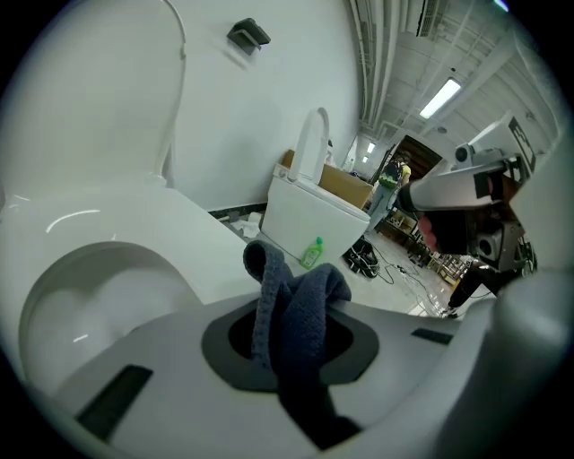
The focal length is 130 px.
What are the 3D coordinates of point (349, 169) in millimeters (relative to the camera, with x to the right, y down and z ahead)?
(2445, -2175, 4768)

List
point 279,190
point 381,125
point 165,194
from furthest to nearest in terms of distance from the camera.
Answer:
point 381,125 > point 279,190 > point 165,194

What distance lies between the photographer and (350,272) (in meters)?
0.997

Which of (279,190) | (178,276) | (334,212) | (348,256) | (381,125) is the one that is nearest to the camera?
(178,276)

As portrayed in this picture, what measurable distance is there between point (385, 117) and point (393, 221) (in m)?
2.780

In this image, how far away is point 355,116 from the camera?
7.943ft

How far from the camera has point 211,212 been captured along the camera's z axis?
0.800 m

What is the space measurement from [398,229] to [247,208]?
3.676m

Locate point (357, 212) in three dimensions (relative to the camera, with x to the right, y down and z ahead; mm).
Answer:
(396, -77, 703)

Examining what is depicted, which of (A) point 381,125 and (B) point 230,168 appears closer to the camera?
(B) point 230,168

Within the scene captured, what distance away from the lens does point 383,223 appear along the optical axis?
3.063 meters

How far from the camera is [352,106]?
1953 millimetres

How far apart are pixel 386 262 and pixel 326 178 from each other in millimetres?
1351

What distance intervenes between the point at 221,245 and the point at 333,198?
681mm

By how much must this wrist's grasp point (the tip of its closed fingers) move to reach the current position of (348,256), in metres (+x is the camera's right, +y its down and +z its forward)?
(0.518, 0.212, 0.964)

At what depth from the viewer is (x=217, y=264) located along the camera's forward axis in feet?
0.450

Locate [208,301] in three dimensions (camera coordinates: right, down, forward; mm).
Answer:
(-79, 77, 116)

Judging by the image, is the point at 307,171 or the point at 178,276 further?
the point at 307,171

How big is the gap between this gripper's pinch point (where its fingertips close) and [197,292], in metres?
0.099

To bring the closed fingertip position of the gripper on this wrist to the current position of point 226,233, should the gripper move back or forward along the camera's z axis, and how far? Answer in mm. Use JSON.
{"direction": "forward", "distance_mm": 57}

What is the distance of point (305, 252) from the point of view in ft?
2.825

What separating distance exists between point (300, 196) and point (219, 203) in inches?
20.74

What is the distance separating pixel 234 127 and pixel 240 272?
787 millimetres

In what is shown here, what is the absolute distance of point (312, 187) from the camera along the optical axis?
764mm

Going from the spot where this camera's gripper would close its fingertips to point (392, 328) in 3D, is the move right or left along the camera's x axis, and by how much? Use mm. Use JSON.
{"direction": "right", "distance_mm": 41}

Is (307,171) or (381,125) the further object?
(381,125)

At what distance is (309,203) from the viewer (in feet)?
2.473
